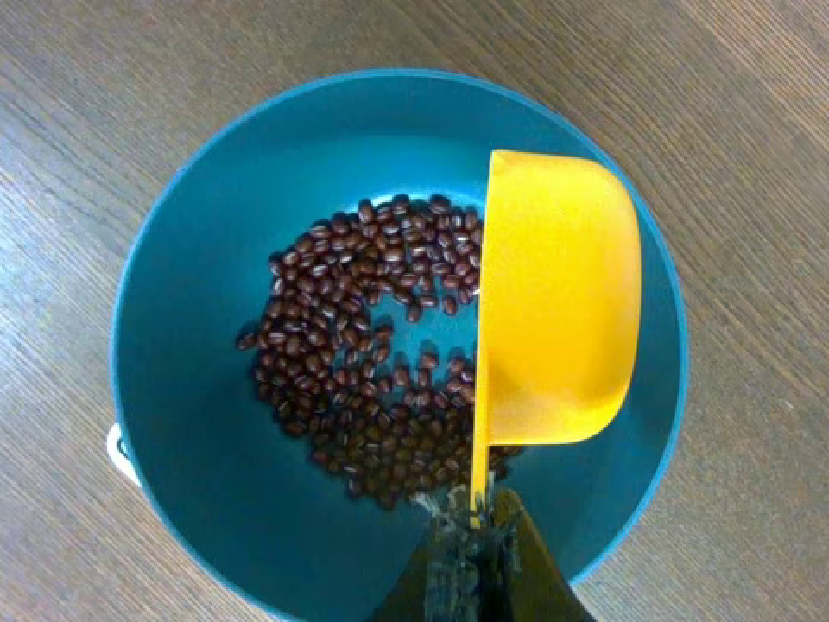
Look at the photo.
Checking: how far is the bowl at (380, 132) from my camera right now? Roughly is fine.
19 centimeters
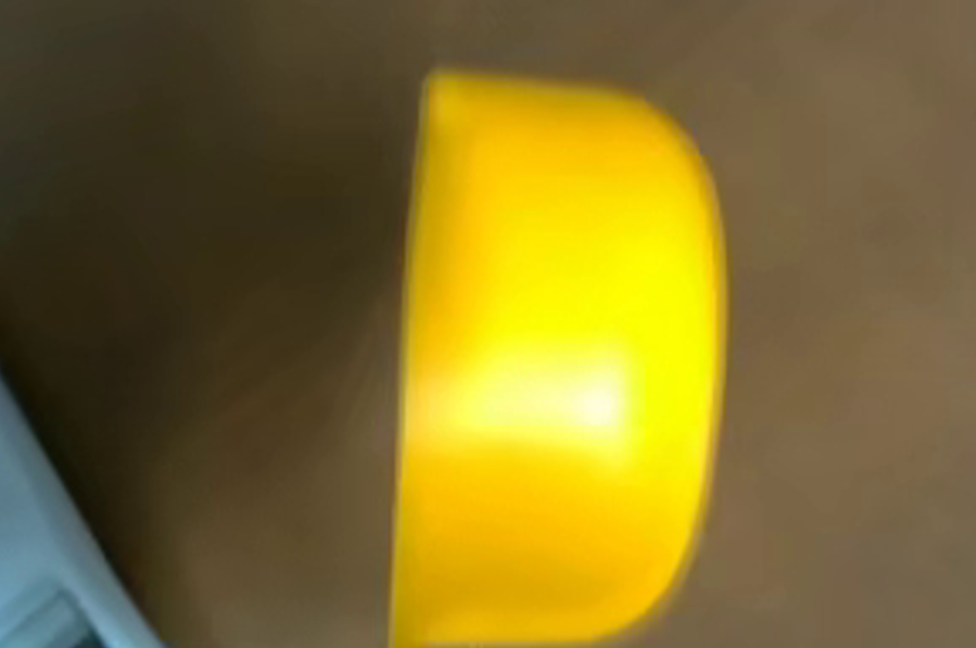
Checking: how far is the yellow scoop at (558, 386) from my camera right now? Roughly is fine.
10 centimeters
